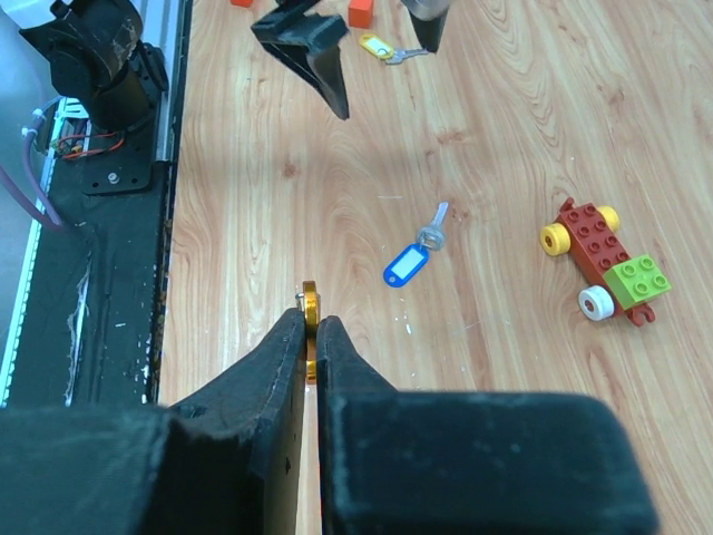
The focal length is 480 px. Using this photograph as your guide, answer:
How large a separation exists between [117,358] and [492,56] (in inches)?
19.57

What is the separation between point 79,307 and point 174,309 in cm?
8.6

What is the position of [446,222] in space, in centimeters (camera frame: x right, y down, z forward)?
(8.3, -4.2, 45.1)

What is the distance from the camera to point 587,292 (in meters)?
0.398

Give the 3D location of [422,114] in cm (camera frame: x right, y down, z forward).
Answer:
(6.9, -16.2, 50.7)

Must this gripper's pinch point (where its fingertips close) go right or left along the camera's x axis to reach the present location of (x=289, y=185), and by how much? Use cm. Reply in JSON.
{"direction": "left", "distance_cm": 5.3}

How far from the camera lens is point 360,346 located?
40.2 centimetres

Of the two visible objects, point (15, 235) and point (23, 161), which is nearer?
point (15, 235)

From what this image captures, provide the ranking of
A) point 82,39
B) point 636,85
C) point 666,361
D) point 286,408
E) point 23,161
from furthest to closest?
point 636,85
point 23,161
point 666,361
point 82,39
point 286,408

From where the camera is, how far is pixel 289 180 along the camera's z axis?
474mm

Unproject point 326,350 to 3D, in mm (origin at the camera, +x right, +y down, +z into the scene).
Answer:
(-7, 19, 110)

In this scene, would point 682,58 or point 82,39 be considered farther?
point 682,58

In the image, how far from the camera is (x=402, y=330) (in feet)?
1.337

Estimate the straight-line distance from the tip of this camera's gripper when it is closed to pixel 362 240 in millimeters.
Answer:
300

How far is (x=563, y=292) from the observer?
421mm

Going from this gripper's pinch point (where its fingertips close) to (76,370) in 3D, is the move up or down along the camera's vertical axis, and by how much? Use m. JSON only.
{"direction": "down", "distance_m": 0.070}

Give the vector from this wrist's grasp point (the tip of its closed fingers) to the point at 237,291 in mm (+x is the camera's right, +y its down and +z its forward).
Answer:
(-93, 4, 275)

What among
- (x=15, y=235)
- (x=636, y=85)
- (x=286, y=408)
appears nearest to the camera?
(x=286, y=408)

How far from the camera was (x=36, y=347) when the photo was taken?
0.399 meters

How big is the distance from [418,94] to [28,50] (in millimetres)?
474

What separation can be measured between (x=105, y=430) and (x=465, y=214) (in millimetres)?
444

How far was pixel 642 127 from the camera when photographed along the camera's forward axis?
1.626 feet

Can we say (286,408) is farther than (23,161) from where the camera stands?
No

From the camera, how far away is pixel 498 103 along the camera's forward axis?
1.680 ft

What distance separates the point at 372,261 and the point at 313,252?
55mm

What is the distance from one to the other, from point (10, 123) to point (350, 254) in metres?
0.413

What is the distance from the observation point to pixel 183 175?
47.8 cm
